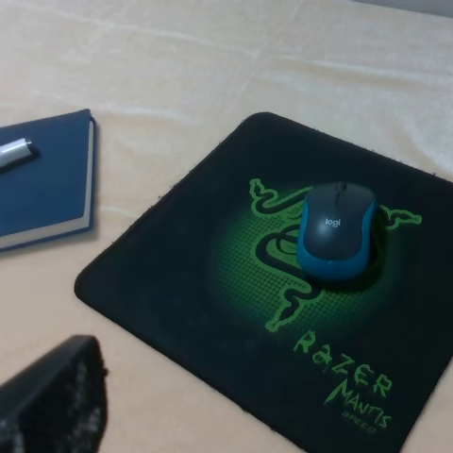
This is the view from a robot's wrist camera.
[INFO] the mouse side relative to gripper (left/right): right
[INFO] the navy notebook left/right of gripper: left
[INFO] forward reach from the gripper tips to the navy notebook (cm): 37.2
